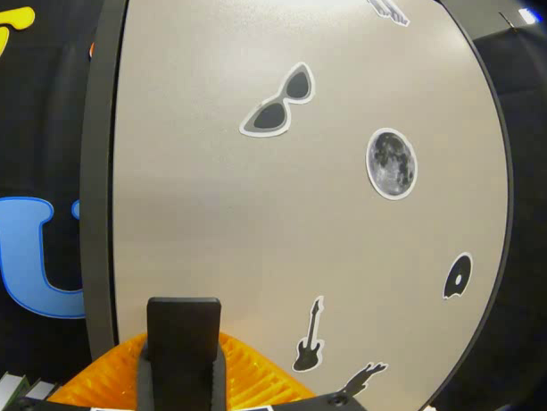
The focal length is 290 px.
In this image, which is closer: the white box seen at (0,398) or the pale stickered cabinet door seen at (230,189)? The pale stickered cabinet door
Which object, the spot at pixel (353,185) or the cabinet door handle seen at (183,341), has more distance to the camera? The spot at pixel (353,185)
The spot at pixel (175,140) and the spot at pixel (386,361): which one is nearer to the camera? The spot at pixel (175,140)
